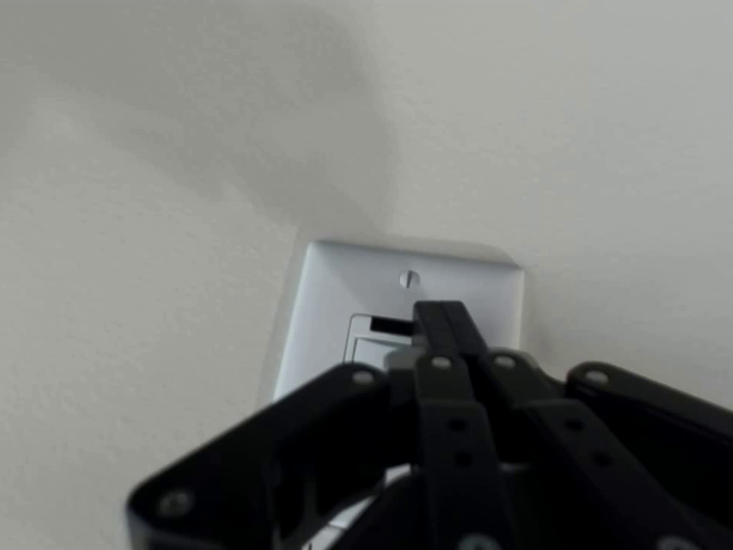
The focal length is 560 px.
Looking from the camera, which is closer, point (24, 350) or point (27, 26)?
point (24, 350)

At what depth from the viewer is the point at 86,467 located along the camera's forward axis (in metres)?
0.185

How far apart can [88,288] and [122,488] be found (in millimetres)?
75

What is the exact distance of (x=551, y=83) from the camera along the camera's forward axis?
0.225 meters

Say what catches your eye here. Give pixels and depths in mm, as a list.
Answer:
- rocker (374,350): 185 mm
- light switch (320,337): 189 mm

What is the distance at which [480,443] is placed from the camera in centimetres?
9.4

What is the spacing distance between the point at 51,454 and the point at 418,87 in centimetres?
19.4

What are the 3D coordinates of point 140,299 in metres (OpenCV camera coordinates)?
(-0.084, 0.009, 0.204)

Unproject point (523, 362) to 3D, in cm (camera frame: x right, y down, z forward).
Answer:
(3.6, 2.0, 13.1)

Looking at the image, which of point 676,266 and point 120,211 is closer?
point 676,266

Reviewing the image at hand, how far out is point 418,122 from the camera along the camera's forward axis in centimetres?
22.3

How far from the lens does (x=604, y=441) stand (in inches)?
3.77

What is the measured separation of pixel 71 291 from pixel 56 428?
51 mm

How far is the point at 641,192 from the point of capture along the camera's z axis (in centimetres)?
20.6

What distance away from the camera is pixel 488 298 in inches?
7.59

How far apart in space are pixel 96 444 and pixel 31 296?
65 millimetres

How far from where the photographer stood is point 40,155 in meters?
0.229

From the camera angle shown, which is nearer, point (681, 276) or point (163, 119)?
point (681, 276)
